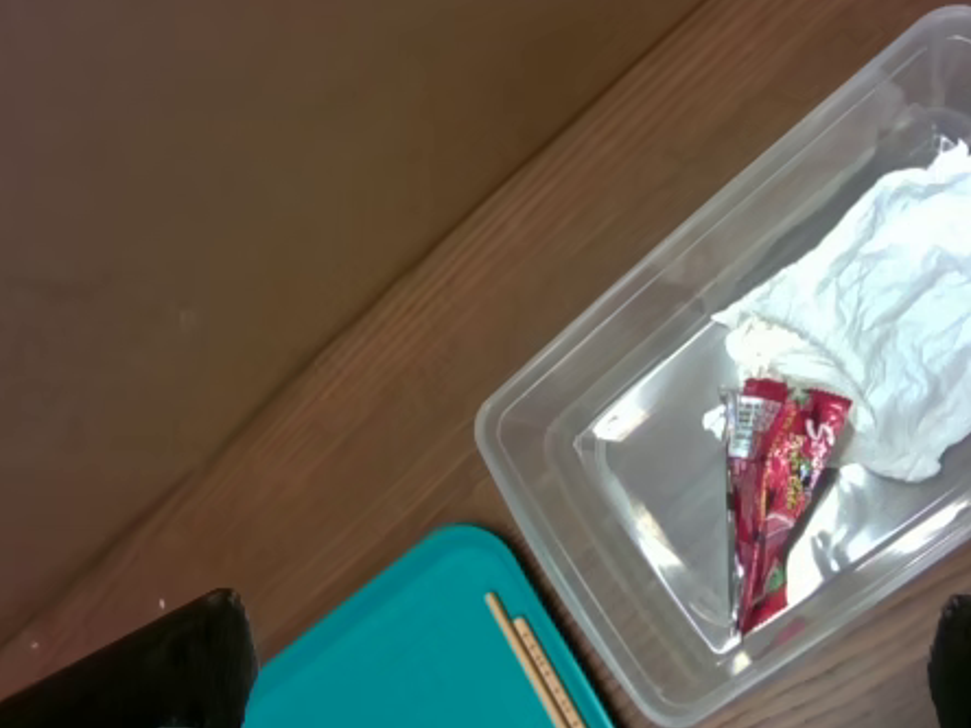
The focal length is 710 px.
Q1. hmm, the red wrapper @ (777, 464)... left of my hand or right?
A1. right

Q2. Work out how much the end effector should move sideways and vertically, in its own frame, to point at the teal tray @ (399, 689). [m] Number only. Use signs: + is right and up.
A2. -0.131, -0.327

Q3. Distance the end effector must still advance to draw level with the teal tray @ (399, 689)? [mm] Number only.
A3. 275

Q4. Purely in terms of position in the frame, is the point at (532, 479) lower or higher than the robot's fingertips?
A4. higher

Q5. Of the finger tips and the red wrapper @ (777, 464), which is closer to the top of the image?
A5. the red wrapper @ (777, 464)

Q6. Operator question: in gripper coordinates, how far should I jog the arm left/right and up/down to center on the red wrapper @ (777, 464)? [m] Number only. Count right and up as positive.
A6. 0.094, -0.122

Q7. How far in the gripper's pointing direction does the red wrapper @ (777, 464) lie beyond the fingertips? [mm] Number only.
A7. 238

